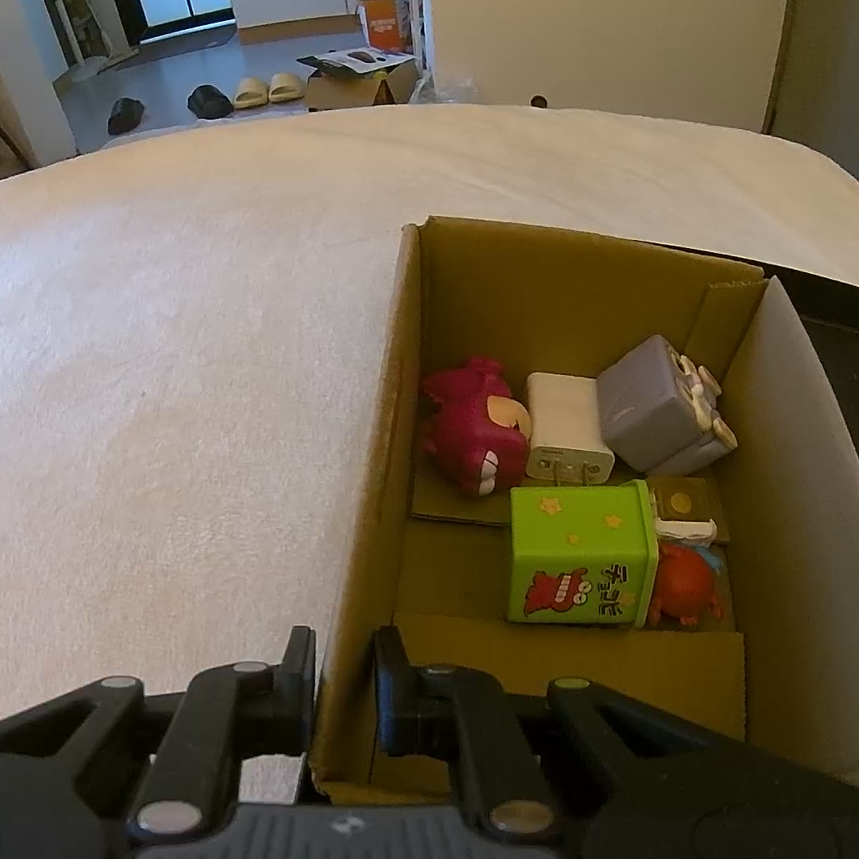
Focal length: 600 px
Find the distance between the green cartoon-printed box and the camera.
=> Roughly 0.171 m
Point to the grey-lilac block toy.
=> (663, 418)
Say the depth of the white plug adapter.
=> Roughly 0.223 m
Find the true width of the magenta monster toy.
=> Roughly 0.036 m
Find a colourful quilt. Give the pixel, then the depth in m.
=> I can't spot any colourful quilt.
